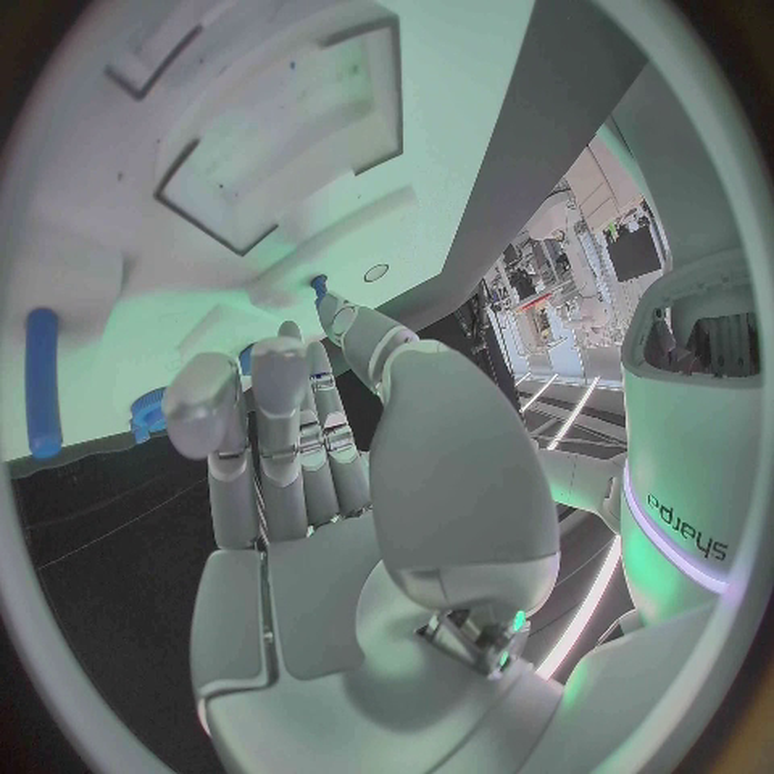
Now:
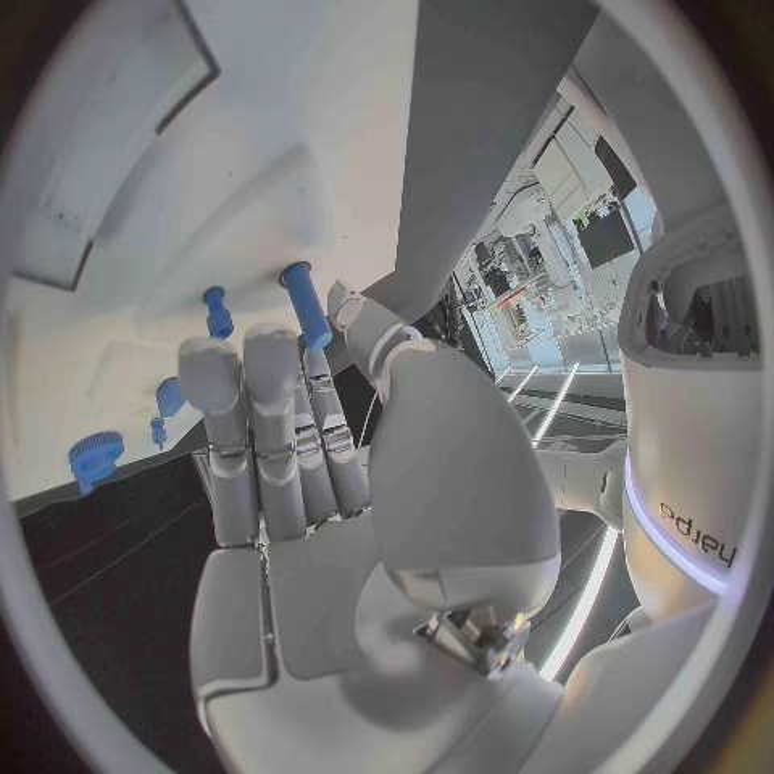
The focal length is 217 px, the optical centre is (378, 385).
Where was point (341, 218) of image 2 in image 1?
[417, 234]
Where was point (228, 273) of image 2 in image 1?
[333, 266]
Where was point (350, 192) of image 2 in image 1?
[429, 217]
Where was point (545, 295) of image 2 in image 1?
[570, 303]
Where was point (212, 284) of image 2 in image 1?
[320, 273]
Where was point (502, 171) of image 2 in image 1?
[538, 201]
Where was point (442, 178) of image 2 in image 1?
[492, 208]
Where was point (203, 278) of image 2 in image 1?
[317, 266]
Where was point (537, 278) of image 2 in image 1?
[563, 285]
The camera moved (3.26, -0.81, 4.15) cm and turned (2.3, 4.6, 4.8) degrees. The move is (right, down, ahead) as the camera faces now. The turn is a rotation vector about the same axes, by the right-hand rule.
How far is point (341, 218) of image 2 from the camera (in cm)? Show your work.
Match in image 1: (417, 234)
Lens distortion: too large to triangulate
Depth by eye ≈ 11.6 cm
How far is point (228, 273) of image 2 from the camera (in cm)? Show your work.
Match in image 1: (333, 266)
Lens distortion: too large to triangulate
Depth by eye ≈ 9.0 cm
